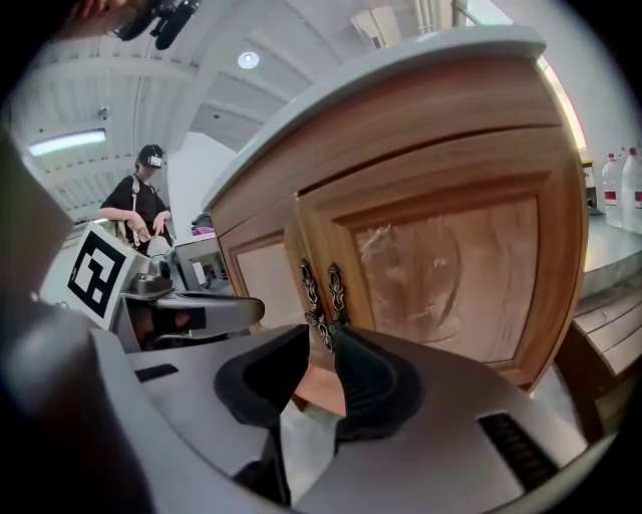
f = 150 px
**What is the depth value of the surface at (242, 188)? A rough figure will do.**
9 in

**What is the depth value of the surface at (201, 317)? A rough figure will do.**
4 in

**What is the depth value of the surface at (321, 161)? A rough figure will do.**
6 in

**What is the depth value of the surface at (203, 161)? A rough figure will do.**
108 in

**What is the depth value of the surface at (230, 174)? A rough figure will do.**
8 in

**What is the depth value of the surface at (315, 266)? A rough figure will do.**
7 in

